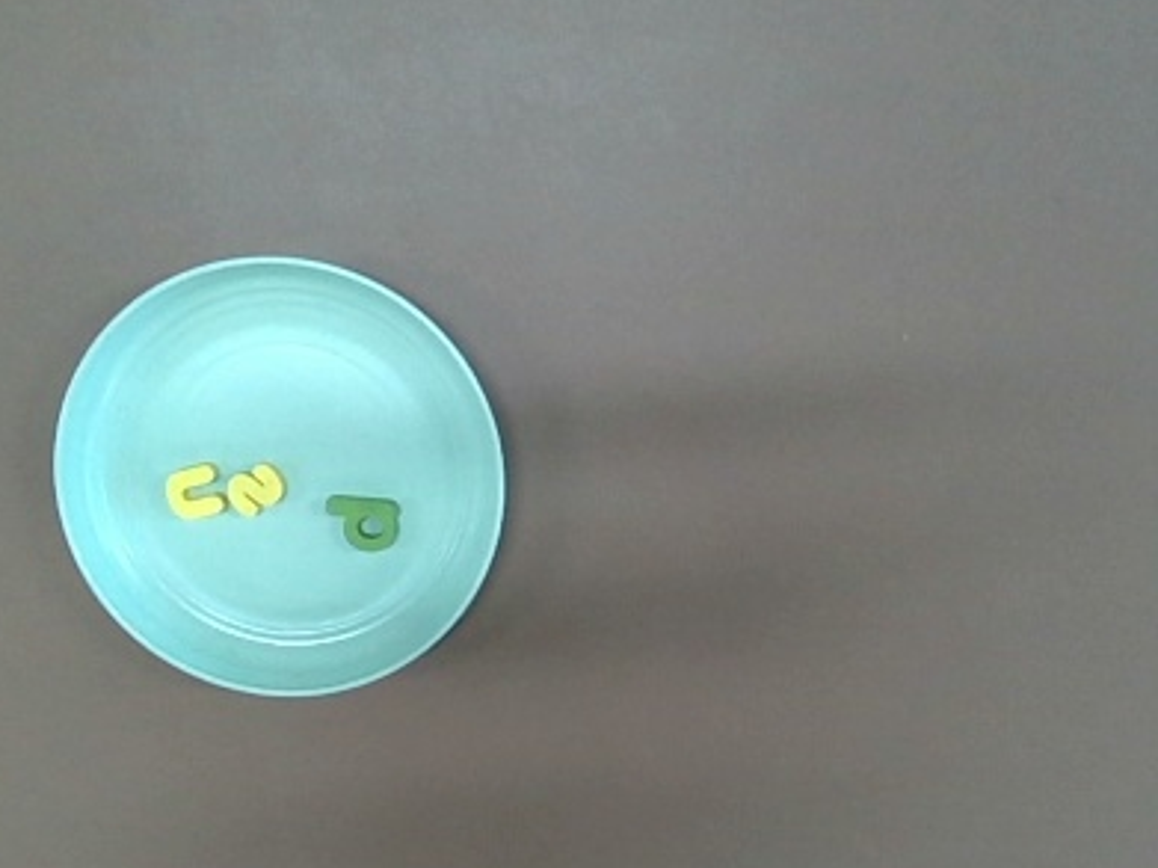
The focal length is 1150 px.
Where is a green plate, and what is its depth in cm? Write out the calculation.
Position in the image: (268, 368)
Edges: (54, 476), (504, 476)
Apparent span = 504 − 54 = 450 px
Real span ≈ 20.0 cm
Depth = focal length × real span / apparent span = 1150 × 20.0 / 450 = 51.1 cm
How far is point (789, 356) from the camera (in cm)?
51.5
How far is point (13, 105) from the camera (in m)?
0.49
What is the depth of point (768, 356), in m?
0.52
